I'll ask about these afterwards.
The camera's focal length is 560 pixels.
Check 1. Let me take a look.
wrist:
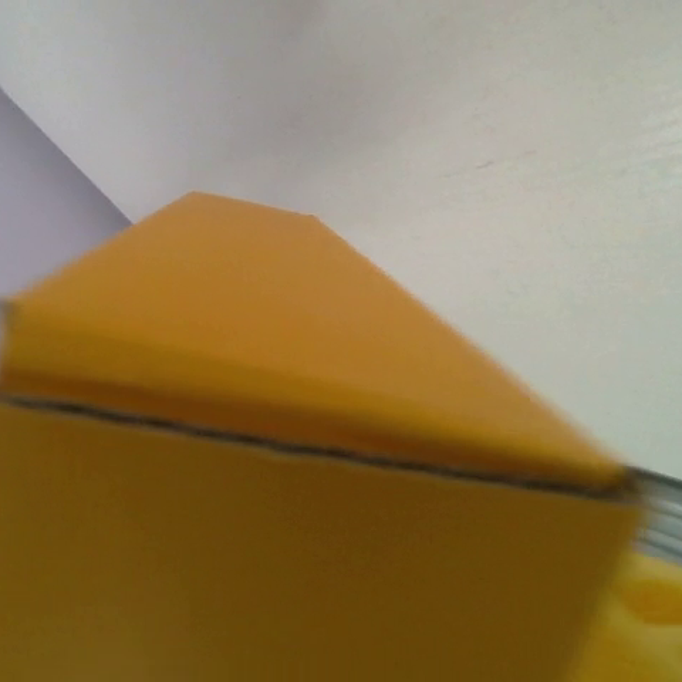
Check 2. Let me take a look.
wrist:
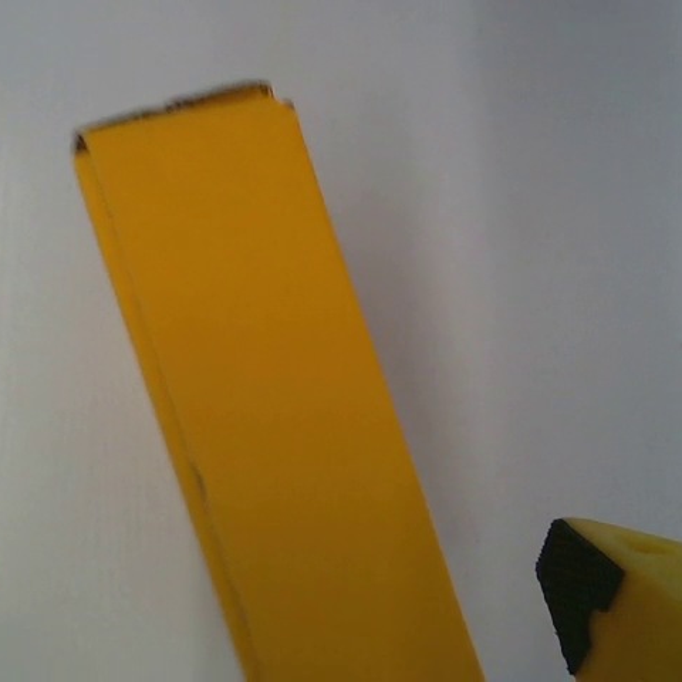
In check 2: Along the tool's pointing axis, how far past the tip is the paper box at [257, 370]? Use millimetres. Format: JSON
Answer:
{"estimate_mm": 22}
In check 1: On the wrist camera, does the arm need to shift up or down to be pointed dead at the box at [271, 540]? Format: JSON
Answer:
{"estimate": "up"}
